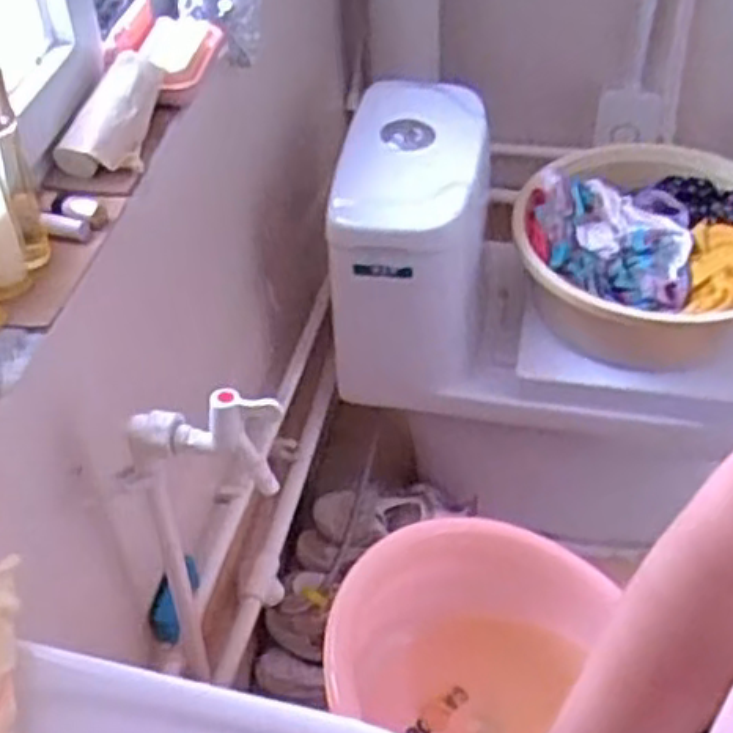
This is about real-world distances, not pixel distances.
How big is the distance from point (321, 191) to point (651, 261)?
71.7cm

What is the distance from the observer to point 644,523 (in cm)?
170.5

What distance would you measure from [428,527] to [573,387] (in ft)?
1.376

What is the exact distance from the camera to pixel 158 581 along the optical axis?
112.9 cm

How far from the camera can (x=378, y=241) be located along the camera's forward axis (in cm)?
122.9

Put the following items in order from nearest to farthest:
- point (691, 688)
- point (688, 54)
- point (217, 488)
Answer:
point (691, 688)
point (217, 488)
point (688, 54)

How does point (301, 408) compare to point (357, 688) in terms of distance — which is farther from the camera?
point (301, 408)

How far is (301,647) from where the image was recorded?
4.904ft

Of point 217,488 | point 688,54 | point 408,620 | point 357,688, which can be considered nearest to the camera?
point 357,688

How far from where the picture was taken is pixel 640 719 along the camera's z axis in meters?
0.448

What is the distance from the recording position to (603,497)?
5.609 ft

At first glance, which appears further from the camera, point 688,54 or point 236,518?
point 688,54

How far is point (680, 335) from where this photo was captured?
4.425 feet

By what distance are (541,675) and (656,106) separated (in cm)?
99.3

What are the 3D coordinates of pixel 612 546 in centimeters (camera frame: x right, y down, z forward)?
(43.3, 32.0, 176.0)

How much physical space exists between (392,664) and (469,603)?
0.116 m

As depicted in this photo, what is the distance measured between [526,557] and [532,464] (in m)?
0.612

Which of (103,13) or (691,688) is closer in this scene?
(691,688)

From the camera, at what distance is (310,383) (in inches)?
57.31

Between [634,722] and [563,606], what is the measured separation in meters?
0.690

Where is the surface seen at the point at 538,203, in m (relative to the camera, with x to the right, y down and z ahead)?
(0.237, -0.224, 1.404)

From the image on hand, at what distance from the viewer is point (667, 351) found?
53.52 inches

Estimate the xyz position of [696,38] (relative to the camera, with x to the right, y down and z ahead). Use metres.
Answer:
(0.514, -0.511, 1.622)
